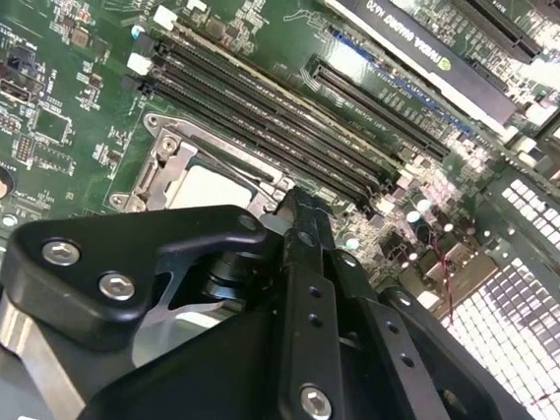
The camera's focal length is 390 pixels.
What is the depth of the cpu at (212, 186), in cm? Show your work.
Physical size ≈ 4.3 cm
Endpoints: (169, 186), (244, 186)
Size in the image = 244 - 169 = 75 px
Depth = focal length · physical size / size in the image = 390 · 4.3 / 75 = 22.4 cm
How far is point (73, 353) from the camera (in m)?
0.066
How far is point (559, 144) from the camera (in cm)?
20.7
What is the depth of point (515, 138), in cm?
15.9
